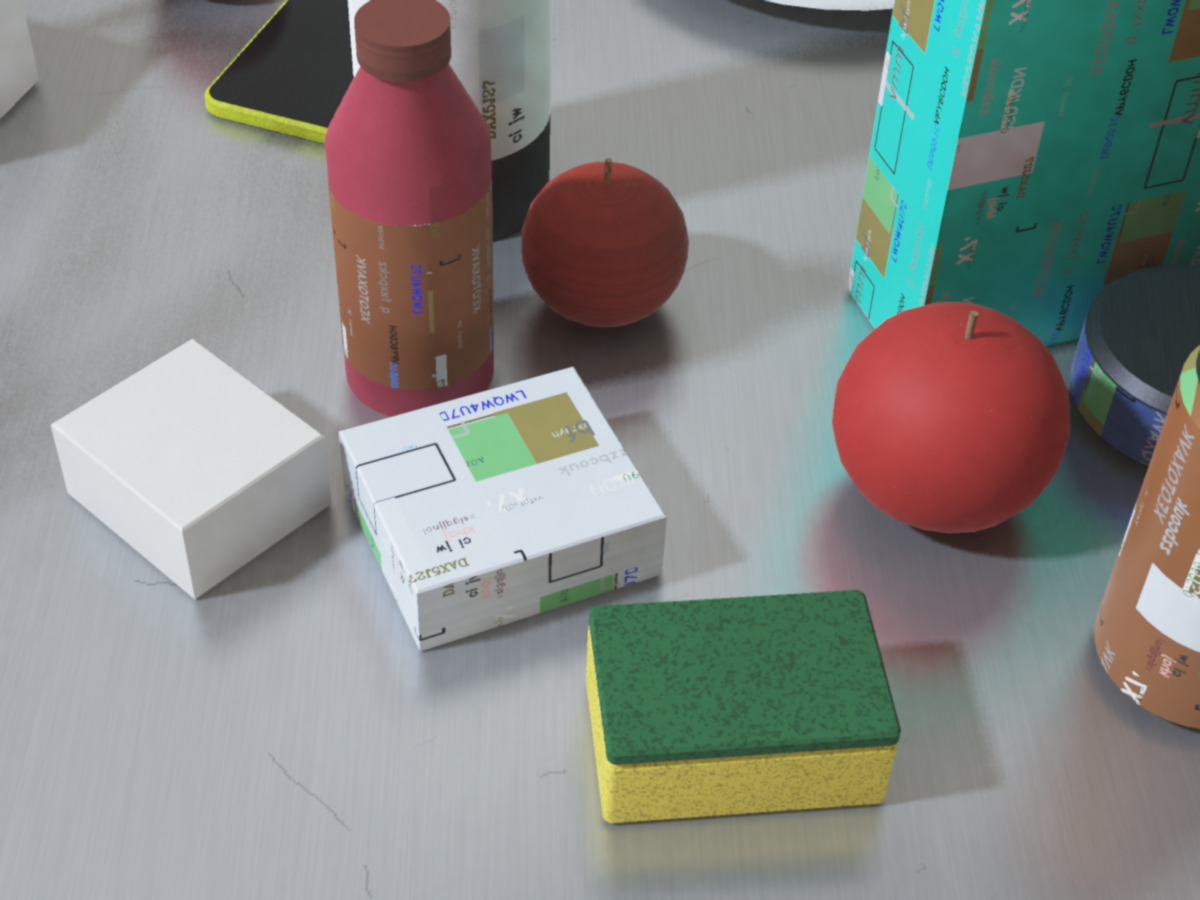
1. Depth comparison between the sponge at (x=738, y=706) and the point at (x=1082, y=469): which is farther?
the point at (x=1082, y=469)
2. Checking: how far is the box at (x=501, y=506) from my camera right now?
~23.7 inches
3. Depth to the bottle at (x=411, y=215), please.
~23.8 inches
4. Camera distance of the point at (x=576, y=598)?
~24.1 inches
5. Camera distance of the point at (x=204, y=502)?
~23.4 inches
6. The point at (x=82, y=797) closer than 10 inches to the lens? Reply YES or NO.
NO
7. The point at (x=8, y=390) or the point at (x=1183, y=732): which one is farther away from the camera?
the point at (x=8, y=390)
